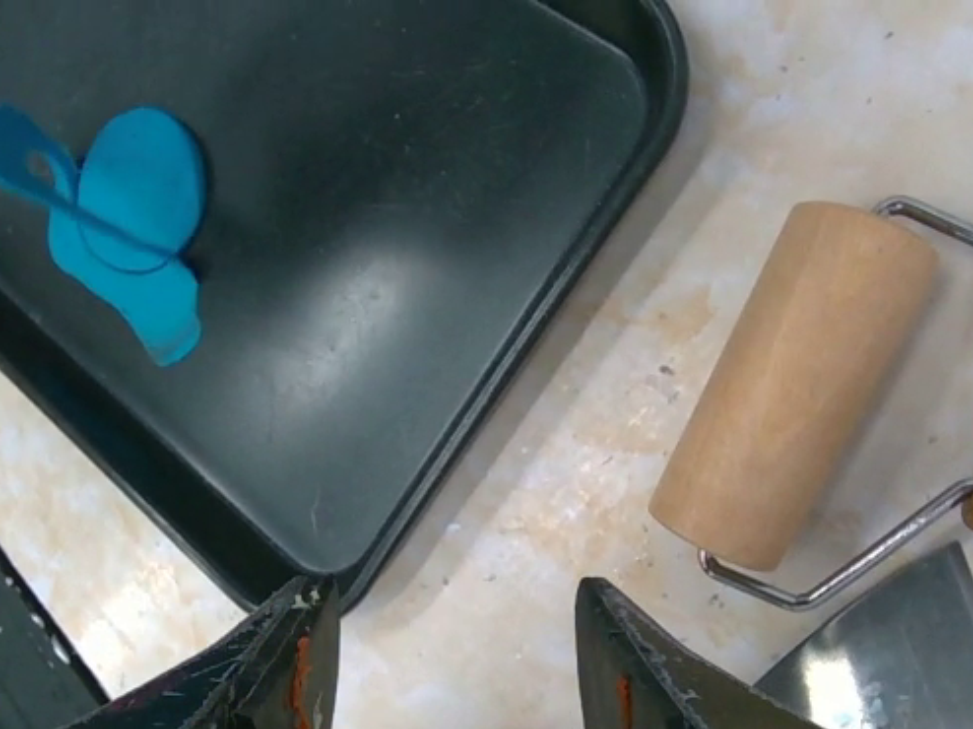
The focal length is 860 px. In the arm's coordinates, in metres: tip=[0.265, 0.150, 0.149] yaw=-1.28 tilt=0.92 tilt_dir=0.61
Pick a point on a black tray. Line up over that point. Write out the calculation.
Black tray: at (436, 132)
Where the gripper would land: (619, 536)
Offset right in the picture: about -0.063 m
Offset up in the picture: about 0.138 m
Picture right, in the arm's axes = (cos(yaw), sin(yaw)) = (cos(-1.28), sin(-1.28)) = (0.287, -0.958)
Picture up, in the arm's axes = (-sin(yaw), cos(yaw)) = (0.958, 0.287)
Move = offset right * picture right + offset up * picture up = -0.063 * (0.287, -0.958) + 0.138 * (0.958, 0.287) = (0.114, 0.100) m
Goal = tip + move = (0.265, 0.150) + (0.114, 0.100) = (0.379, 0.250) m
Distance to move = sqrt(0.114^2 + 0.100^2) = 0.152 m
Lined up before the move (within 0.02 m)? 0.152 >= 0.02, so no
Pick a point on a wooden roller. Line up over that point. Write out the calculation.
Wooden roller: at (842, 286)
Where the gripper would land: (619, 536)
Offset right in the picture: about 0.065 m
Offset up in the picture: about 0.068 m
Picture right, in the arm's axes = (cos(yaw), sin(yaw)) = (cos(-1.28), sin(-1.28)) = (0.287, -0.958)
Picture up, in the arm's axes = (-sin(yaw), cos(yaw)) = (0.958, 0.287)
Move = offset right * picture right + offset up * picture up = 0.065 * (0.287, -0.958) + 0.068 * (0.958, 0.287) = (0.084, -0.043) m
Goal = tip + move = (0.265, 0.150) + (0.084, -0.043) = (0.349, 0.107) m
Distance to move = sqrt(0.084^2 + (-0.043)^2) = 0.094 m
Lined up before the move (within 0.02 m)? 0.094 >= 0.02, so no
